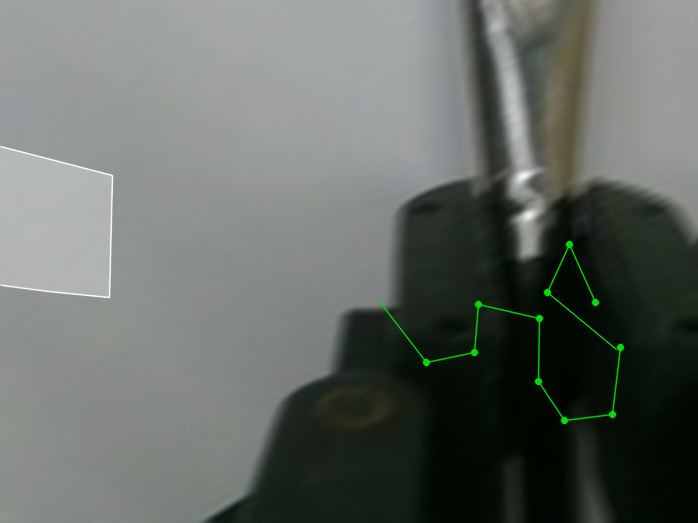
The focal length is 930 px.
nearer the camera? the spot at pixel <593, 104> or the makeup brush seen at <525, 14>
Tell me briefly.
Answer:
Going with the makeup brush seen at <525, 14>.
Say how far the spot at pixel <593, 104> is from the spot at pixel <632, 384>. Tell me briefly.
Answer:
Approximately 2.1 inches.
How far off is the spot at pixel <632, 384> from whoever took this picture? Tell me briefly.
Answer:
It's about 2.9 inches away.
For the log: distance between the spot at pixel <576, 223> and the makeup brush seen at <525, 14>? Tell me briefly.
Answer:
Close to 0.8 inches.
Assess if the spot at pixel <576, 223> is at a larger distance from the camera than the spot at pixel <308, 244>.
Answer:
No
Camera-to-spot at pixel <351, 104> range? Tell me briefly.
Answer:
4.7 inches from the camera.
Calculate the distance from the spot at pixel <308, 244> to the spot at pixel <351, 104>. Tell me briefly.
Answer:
About 0.7 inches, straight-line.
